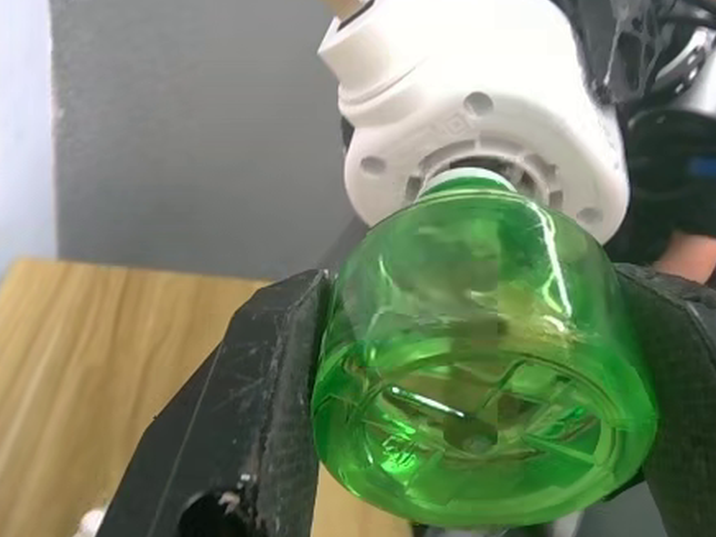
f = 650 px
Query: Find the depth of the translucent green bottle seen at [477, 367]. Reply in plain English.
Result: 78 mm or so.
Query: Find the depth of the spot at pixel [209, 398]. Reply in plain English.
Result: 69 mm or so.
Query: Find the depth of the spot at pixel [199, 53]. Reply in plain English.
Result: 638 mm or so.
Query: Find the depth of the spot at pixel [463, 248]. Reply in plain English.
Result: 87 mm or so.
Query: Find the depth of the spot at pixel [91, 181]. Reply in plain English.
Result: 678 mm or so.
